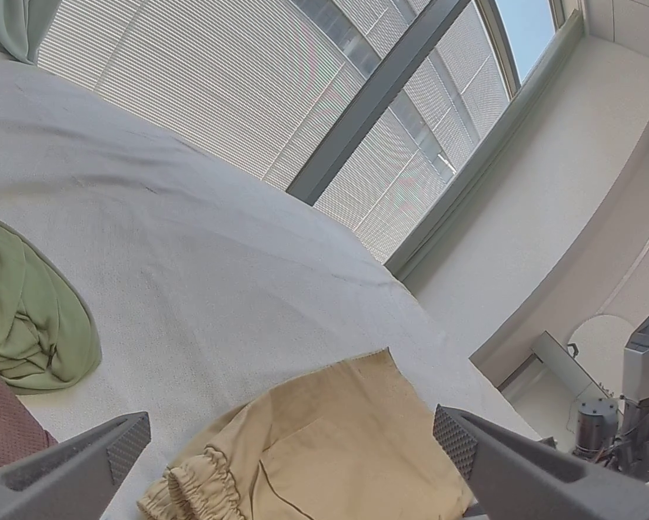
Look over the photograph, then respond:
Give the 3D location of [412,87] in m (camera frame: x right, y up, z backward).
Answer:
(0.491, 0.925, -1.507)

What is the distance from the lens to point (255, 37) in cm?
101.5

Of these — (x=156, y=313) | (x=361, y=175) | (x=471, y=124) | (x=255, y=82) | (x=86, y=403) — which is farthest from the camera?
(x=471, y=124)

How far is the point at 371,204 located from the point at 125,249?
1.700 m

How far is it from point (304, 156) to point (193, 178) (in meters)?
0.937

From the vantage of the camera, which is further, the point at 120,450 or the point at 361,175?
the point at 361,175

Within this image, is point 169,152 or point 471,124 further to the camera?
point 471,124

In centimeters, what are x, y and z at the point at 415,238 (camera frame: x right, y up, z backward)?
(63.8, 14.8, -210.9)

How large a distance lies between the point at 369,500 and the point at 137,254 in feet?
1.162

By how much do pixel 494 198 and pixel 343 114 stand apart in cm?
124.8

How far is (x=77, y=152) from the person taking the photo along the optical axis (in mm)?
383

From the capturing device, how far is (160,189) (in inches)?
19.90

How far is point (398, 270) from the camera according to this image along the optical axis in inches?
86.53

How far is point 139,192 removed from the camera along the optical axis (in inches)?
17.08

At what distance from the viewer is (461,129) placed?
1926 millimetres

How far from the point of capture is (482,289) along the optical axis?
77.40 inches

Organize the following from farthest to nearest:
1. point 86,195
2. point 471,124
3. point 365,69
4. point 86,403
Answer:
point 471,124 → point 365,69 → point 86,195 → point 86,403

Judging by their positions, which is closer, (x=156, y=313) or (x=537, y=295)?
(x=156, y=313)

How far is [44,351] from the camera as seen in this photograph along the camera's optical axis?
0.145 meters

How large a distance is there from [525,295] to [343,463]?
2011mm

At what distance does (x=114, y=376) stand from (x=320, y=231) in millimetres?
994

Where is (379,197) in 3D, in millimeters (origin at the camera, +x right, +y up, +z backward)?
(344, 387, -1886)

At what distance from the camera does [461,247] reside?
2.086 m
